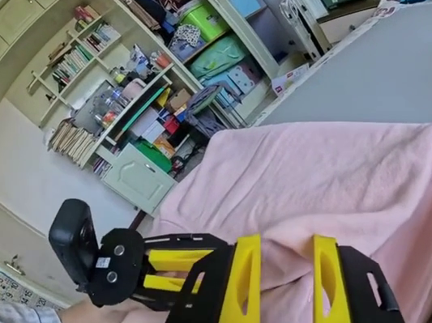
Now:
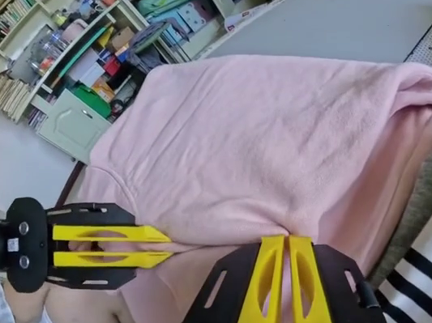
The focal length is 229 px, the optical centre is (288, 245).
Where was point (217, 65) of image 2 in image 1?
[275, 132]
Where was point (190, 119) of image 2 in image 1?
[256, 183]
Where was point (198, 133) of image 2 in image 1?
[264, 197]
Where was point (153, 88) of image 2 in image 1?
[217, 152]
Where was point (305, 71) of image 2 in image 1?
[357, 137]
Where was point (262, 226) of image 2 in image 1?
hidden
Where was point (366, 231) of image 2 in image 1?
[421, 287]
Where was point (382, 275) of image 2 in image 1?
out of view
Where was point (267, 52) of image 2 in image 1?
[319, 116]
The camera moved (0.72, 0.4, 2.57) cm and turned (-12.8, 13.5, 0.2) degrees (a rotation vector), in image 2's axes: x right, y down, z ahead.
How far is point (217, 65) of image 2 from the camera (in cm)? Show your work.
Match in image 1: (275, 132)
Lens distortion: too large to triangulate
Depth by eye ≈ 30.5 cm
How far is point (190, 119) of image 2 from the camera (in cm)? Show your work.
Match in image 1: (256, 183)
Lens distortion: too large to triangulate
Depth by eye ≈ 28.0 cm
